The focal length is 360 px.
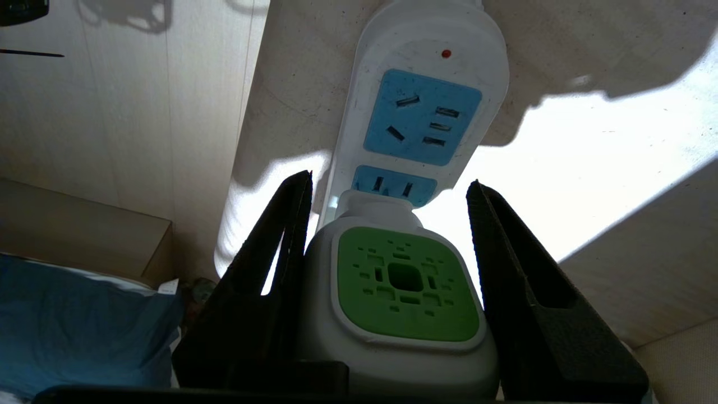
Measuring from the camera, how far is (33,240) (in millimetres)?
1255

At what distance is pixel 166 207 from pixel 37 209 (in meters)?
0.448

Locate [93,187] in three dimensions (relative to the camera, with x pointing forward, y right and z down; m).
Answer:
(1.336, -0.981, -0.059)

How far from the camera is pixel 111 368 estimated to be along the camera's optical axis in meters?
1.022

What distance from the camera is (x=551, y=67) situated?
151 millimetres

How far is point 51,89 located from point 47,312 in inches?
26.03

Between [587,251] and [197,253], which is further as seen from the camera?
[197,253]

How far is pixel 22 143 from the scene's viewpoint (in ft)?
4.001

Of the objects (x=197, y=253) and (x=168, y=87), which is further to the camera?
(x=197, y=253)

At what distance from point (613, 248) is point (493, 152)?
0.115 metres

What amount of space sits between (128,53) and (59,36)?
0.181 m

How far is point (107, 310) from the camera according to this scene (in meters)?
1.095

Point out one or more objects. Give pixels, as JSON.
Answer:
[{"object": "strip", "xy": [420, 113]}]

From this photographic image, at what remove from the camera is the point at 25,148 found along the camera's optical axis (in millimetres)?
1230

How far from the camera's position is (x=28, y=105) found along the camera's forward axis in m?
1.123

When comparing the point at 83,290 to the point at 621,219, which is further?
the point at 83,290

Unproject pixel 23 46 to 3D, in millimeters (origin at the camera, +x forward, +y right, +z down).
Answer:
(1002, -928, -433)

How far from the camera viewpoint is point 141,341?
1.070 metres
